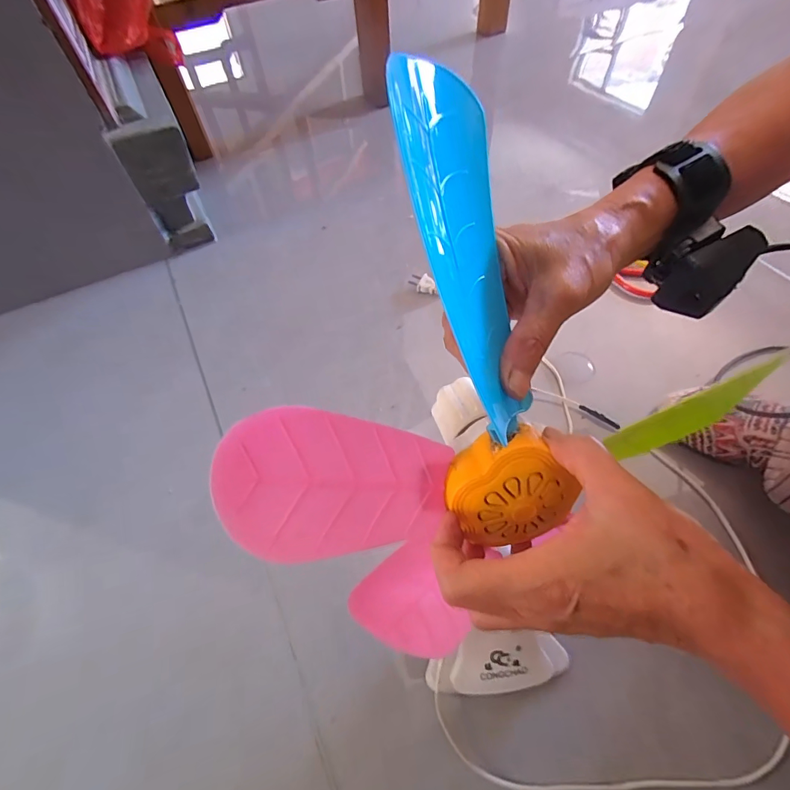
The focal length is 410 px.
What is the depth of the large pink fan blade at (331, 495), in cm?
20.8
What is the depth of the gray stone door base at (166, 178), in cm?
58.0
